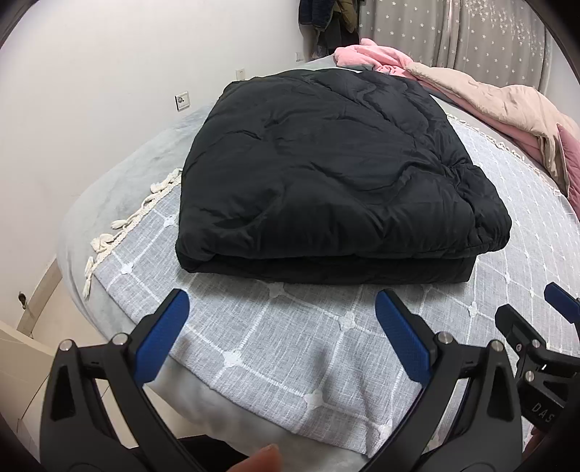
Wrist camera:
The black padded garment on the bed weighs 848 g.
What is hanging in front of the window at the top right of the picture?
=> It is a grey curtain with a pattern of small light marks.
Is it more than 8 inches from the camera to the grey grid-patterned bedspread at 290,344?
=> No
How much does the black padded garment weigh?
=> The black padded garment weighs 848 g.
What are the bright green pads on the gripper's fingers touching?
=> The pads on the gripper's fingers are blue, not green, and they aren't gripping anything.
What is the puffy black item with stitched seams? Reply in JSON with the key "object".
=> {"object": "padded jacket"}
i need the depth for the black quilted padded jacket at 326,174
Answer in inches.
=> 5.7 inches
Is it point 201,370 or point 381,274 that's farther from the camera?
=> Point 381,274
